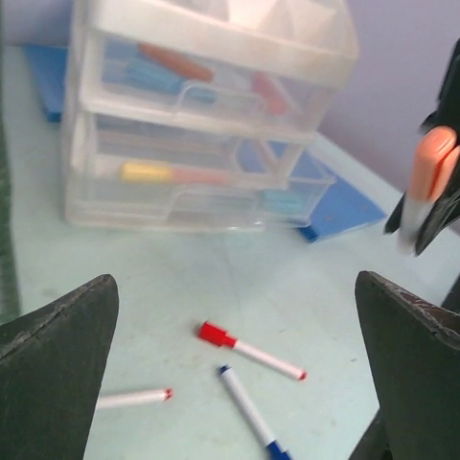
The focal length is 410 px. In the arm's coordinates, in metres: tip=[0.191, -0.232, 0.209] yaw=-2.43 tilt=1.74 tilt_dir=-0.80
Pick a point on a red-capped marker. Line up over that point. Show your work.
Red-capped marker: at (213, 334)
Spot straight below the gripper: below the picture
Error right in the picture ≈ 0.047 m
Error up in the picture ≈ 0.118 m
Picture right, in the arm's axes = (cos(yaw), sin(yaw)) = (cos(-2.43), sin(-2.43)) = (-0.757, -0.653)
Picture up, in the arm's axes = (-sin(yaw), cos(yaw)) = (0.653, -0.757)
Move = error right × picture right + error up × picture up = 0.047 × (-0.757, -0.653) + 0.118 × (0.653, -0.757) = (0.041, -0.120) m
Goal = tip + move = (0.191, -0.232) + (0.041, -0.120) = (0.232, -0.352) m
Distance to move = √(0.041² + (-0.120)²) = 0.127 m
Lined up before moving (within 0.02 m)? 0.127 ≥ 0.02, so no
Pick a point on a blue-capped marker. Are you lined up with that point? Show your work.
Blue-capped marker: at (239, 395)
Spot straight below the gripper: below the picture
Error right in the picture ≈ 0.074 m
Error up in the picture ≈ 0.069 m
Picture right, in the arm's axes = (cos(yaw), sin(yaw)) = (cos(-2.43), sin(-2.43)) = (-0.757, -0.653)
Picture up, in the arm's axes = (-sin(yaw), cos(yaw)) = (0.653, -0.757)
Move = error right × picture right + error up × picture up = 0.074 × (-0.757, -0.653) + 0.069 × (0.653, -0.757) = (-0.011, -0.101) m
Goal = tip + move = (0.191, -0.232) + (-0.011, -0.101) = (0.180, -0.333) m
Distance to move = √((-0.011)² + (-0.101)²) = 0.102 m
Lined up (within 0.02 m)? 0.102 ≥ 0.02, so no
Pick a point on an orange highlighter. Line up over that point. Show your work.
Orange highlighter: at (439, 149)
Spot straight below the gripper: below the picture
Error right in the picture ≈ 0.096 m
Error up in the picture ≈ 0.086 m
Picture right, in the arm's axes = (cos(yaw), sin(yaw)) = (cos(-2.43), sin(-2.43)) = (-0.757, -0.653)
Picture up, in the arm's axes = (-sin(yaw), cos(yaw)) = (0.653, -0.757)
Move = error right × picture right + error up × picture up = 0.096 × (-0.757, -0.653) + 0.086 × (0.653, -0.757) = (-0.017, -0.128) m
Goal = tip + move = (0.191, -0.232) + (-0.017, -0.128) = (0.174, -0.360) m
Distance to move = √((-0.017)² + (-0.128)²) = 0.129 m
Lined up before moving (within 0.02 m)? 0.129 ≥ 0.02, so no
